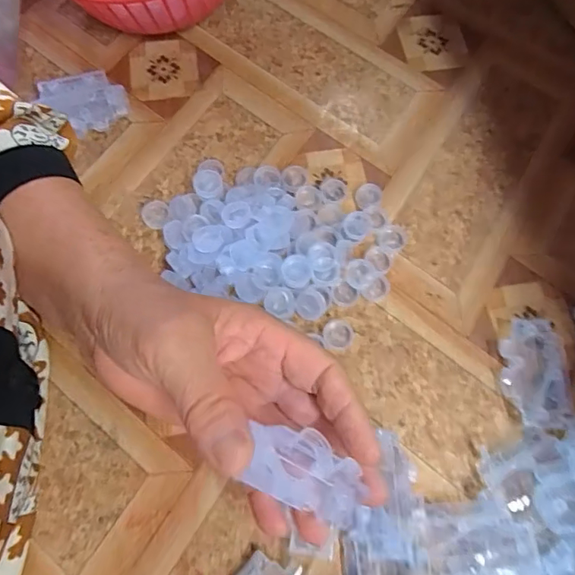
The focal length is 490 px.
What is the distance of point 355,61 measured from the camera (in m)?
0.410

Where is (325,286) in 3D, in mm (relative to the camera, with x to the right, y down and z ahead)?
(27, -1, 340)

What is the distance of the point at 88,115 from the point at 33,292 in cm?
15.8

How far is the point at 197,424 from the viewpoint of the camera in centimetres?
21.1

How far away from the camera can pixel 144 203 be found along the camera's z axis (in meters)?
0.368

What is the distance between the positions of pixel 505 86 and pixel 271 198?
233mm

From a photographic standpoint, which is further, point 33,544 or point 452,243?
point 452,243

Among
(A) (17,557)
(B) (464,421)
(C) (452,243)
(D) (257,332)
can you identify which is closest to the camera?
(D) (257,332)

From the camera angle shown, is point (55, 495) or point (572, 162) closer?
point (55, 495)

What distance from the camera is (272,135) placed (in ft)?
1.278

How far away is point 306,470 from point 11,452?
5.72 inches

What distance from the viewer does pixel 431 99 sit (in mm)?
398

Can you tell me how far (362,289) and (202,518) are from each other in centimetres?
17.4

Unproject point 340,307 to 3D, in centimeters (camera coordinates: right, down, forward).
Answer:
(3.7, 1.3, 34.1)

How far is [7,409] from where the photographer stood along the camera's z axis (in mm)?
251

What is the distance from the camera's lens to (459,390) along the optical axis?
0.327 m

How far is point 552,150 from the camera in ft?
1.242

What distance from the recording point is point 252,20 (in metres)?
0.426

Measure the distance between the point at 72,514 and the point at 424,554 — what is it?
0.679ft

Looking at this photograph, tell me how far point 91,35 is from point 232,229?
9.46 inches

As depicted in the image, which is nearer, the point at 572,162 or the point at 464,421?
the point at 464,421

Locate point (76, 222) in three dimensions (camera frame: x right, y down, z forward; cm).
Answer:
(-11.9, -3.7, 28.0)

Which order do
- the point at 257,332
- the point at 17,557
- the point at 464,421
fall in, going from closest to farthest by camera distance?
the point at 257,332 < the point at 17,557 < the point at 464,421
